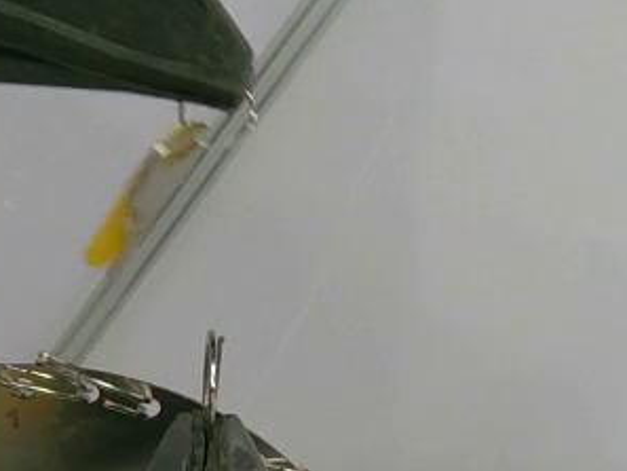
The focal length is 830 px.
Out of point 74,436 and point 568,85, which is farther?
point 568,85

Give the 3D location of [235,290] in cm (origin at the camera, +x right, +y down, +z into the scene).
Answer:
(-8.6, 6.0, 89.9)

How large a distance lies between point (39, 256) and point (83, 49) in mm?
734

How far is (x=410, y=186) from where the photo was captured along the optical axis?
2.756ft

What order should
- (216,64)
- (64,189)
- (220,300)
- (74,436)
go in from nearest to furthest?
(74,436) → (216,64) → (64,189) → (220,300)

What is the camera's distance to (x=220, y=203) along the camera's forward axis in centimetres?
94.2

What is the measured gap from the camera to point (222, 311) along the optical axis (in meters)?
0.898

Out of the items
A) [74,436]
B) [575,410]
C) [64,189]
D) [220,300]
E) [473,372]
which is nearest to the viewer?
[74,436]

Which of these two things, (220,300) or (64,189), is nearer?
(64,189)

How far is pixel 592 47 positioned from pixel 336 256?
0.983 feet

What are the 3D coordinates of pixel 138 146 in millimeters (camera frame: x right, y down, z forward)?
(-190, -95, 890)

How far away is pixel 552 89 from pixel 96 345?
1.861 feet

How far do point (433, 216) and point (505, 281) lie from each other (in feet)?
0.322

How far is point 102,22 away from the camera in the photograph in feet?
0.609

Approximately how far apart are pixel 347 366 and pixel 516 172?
23.9 centimetres

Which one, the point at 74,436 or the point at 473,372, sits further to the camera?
the point at 473,372

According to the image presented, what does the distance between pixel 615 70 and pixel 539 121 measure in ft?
0.243

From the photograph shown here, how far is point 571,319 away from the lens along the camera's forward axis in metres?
0.731

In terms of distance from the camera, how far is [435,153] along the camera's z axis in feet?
2.754

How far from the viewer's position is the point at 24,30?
0.178 m

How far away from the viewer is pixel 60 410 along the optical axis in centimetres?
16.2

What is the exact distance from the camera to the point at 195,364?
0.894 meters

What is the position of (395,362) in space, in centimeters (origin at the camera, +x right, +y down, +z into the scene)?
(7.7, 12.1, 79.2)
